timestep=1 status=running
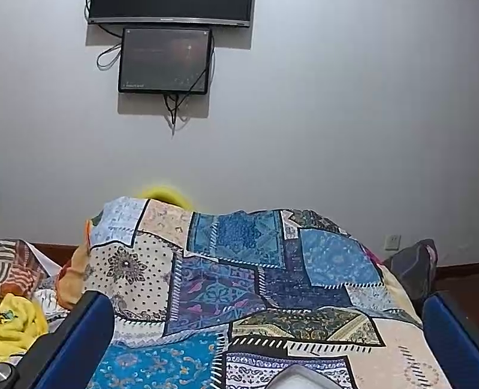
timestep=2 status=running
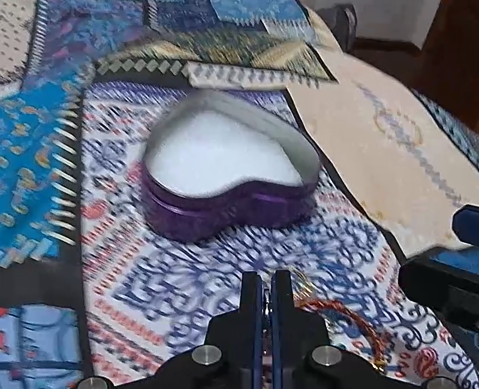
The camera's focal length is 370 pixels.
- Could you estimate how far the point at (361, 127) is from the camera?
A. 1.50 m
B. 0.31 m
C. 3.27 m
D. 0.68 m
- B
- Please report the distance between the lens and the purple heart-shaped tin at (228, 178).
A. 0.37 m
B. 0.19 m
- B
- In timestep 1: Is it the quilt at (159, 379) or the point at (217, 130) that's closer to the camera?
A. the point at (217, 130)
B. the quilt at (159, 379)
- B
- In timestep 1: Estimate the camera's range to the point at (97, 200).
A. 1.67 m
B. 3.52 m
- A
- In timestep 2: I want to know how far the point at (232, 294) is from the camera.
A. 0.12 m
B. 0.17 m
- B
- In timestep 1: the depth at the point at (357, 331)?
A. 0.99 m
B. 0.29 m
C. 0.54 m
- C
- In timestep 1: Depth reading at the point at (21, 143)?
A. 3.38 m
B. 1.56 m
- B
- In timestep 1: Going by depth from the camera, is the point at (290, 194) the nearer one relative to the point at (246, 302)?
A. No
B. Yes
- A
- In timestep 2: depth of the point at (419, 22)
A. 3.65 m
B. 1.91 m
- B
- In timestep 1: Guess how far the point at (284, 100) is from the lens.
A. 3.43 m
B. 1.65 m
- B
